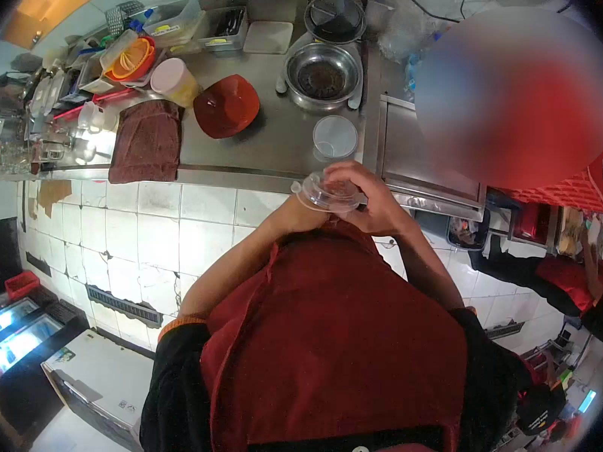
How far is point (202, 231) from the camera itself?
57.91 inches

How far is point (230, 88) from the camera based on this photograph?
1.699 ft

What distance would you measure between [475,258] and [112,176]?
230.4 centimetres

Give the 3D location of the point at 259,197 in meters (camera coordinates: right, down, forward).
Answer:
(-0.264, -0.180, 1.450)

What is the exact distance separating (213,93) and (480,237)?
1.504m

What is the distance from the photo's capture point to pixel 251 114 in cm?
53.2

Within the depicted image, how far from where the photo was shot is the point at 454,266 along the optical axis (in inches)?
60.42

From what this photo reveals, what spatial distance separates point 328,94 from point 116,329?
241.4 centimetres

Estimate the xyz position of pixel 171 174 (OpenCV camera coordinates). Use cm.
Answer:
(-37.0, -14.7, 57.7)

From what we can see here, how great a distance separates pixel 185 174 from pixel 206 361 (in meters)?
0.542

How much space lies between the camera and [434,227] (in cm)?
148.1

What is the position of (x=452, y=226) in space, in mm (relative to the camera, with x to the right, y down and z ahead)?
(813, 0, 1058)

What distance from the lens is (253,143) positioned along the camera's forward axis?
2.032ft

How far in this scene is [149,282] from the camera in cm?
149.0

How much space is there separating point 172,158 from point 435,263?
706mm

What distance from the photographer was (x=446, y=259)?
154.3 cm

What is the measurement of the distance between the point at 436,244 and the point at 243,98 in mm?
1611

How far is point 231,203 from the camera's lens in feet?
4.712
